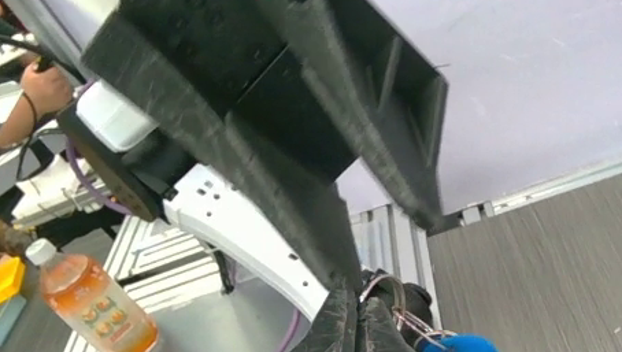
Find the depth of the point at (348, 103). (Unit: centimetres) The camera sees the point at (348, 103) at a depth of 17.2 centimetres.
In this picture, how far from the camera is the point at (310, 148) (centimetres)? From where the picture was taken, the point at (310, 148) is about 23.1 centimetres away.
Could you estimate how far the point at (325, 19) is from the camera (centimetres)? Relative to the camera, the point at (325, 19) sits at a depth of 18.0 centimetres.
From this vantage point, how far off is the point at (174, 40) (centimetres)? The point at (174, 40) is at a depth of 21.1 centimetres.
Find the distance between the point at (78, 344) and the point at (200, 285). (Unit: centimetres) The direct distance between the point at (78, 344) and the point at (200, 285) works out to 21.2 centimetres.
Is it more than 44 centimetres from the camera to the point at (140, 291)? Yes.
